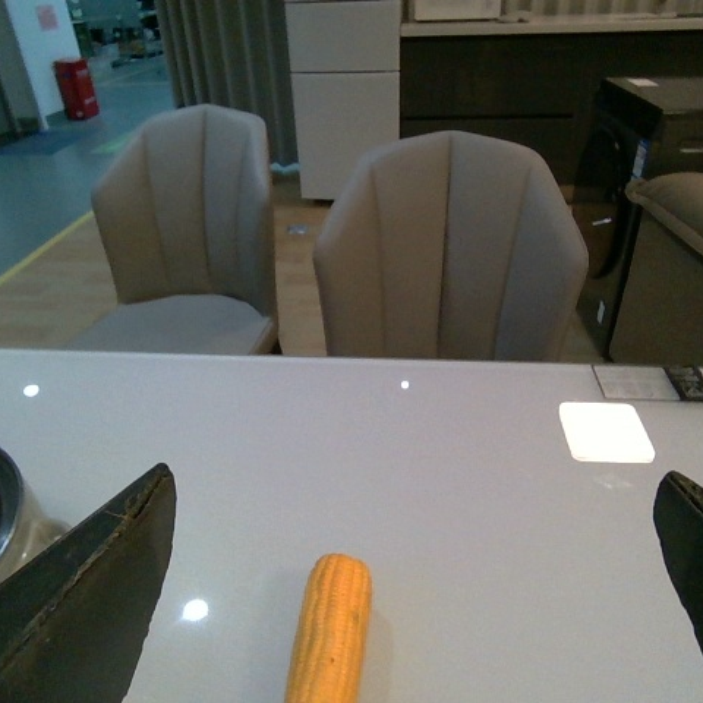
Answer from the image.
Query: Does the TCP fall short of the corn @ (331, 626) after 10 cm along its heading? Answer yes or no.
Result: yes
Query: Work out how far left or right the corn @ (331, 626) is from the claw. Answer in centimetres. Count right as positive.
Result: -3.2
